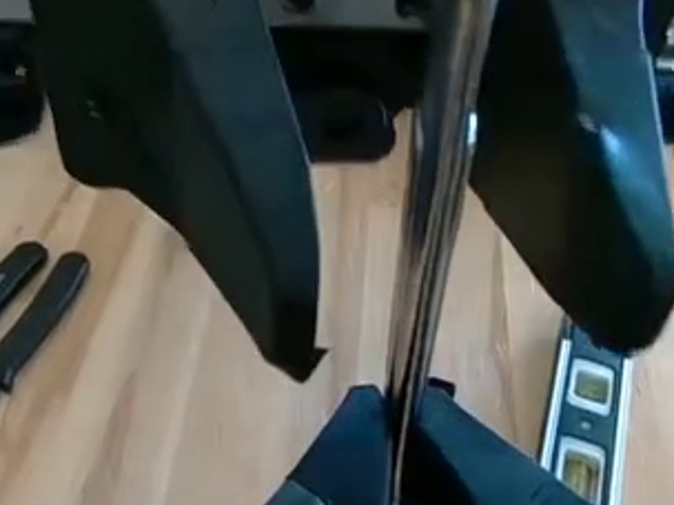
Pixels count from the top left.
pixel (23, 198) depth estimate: 45.7 centimeters
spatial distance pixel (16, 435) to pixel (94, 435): 3.8 centimeters
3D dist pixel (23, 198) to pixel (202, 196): 41.8 centimeters
